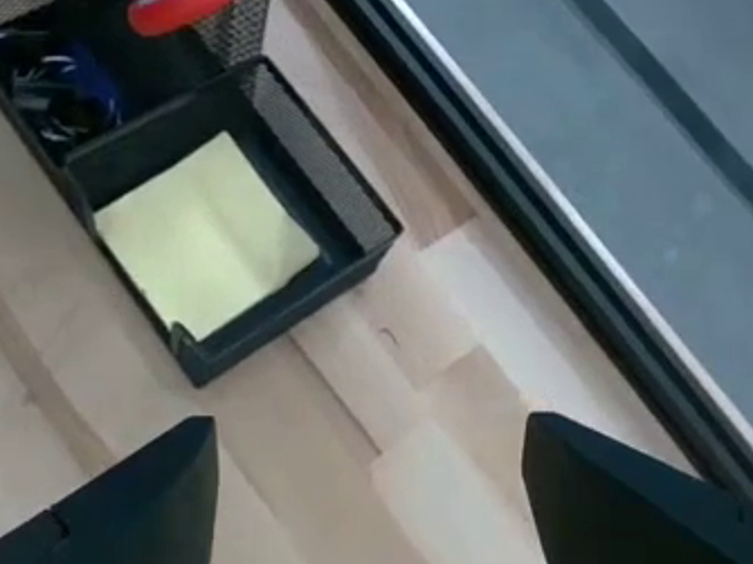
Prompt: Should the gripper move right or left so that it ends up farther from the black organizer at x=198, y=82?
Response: right

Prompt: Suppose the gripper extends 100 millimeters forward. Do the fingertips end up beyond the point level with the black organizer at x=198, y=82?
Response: no

